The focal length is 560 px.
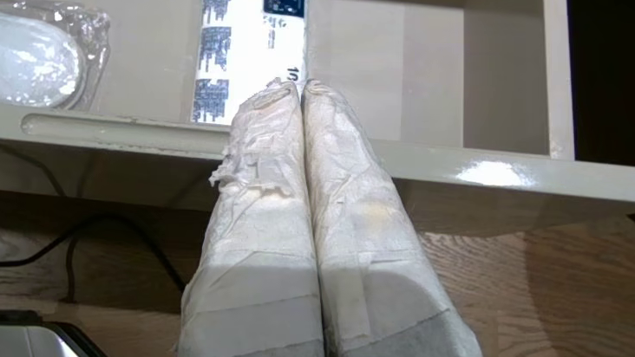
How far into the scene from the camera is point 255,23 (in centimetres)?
47.7

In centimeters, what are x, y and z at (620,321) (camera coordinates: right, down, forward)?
(45.0, 21.3, 91.7)

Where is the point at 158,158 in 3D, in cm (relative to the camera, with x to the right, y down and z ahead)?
(-8.6, -1.1, 29.5)

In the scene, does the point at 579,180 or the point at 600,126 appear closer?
the point at 579,180

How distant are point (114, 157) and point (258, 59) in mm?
206

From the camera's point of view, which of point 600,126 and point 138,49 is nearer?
point 138,49

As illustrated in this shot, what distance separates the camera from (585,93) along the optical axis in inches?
38.43

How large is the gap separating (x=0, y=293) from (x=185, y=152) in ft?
2.252

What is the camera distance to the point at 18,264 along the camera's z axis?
818mm

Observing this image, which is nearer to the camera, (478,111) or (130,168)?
(130,168)

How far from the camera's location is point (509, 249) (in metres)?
0.907

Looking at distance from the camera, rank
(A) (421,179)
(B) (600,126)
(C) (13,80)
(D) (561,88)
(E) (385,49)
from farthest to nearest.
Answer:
(B) (600,126)
(E) (385,49)
(C) (13,80)
(D) (561,88)
(A) (421,179)

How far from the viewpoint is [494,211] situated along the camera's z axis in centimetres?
38.1

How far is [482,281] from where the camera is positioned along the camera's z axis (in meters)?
0.892

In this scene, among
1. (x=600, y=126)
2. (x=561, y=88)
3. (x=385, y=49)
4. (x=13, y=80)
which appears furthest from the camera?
(x=600, y=126)

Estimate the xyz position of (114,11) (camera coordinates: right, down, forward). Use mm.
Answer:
(-195, -160, 510)

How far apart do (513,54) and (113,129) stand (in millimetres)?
301

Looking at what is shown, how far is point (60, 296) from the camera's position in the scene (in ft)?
2.679

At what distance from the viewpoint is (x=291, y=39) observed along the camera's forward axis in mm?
482

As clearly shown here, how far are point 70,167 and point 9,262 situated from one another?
0.596 m

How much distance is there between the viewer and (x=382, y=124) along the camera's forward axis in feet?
1.694

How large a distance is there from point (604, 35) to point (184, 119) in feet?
2.652

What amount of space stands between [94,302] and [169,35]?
487mm
